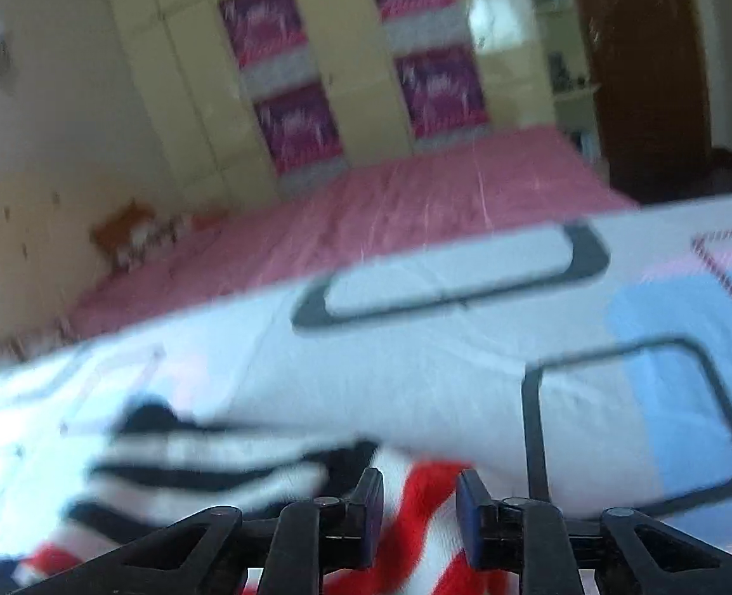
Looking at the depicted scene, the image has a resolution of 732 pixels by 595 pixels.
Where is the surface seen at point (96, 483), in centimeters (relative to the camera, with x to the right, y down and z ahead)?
(-15.1, 9.3, 21.3)

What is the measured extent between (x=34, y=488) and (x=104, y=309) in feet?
4.52

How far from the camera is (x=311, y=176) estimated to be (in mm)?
2567

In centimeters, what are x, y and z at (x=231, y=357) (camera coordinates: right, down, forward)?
(-12.0, 5.0, 40.7)

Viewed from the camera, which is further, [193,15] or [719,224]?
[193,15]

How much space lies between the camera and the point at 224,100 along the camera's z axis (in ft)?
7.86

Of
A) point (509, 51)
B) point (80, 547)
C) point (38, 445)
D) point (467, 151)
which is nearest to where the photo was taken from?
point (80, 547)

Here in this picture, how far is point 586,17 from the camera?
231.7cm

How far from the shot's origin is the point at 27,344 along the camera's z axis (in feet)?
4.24

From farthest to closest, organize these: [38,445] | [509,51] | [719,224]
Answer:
[509,51] → [38,445] → [719,224]

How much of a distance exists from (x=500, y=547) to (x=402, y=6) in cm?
250.4

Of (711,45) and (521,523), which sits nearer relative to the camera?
(521,523)

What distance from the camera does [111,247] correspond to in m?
1.89

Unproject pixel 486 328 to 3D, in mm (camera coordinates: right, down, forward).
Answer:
(83, 21, 322)

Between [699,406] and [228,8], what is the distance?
105.74 inches

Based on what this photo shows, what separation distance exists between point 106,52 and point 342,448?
2.83 m

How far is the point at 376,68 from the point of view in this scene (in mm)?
2243

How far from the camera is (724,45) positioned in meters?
2.09

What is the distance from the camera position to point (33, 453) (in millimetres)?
397

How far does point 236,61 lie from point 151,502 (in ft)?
8.45

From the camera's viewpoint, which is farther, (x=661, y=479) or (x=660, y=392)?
(x=660, y=392)

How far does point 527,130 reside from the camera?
1.76 m

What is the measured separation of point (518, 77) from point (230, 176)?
1660mm
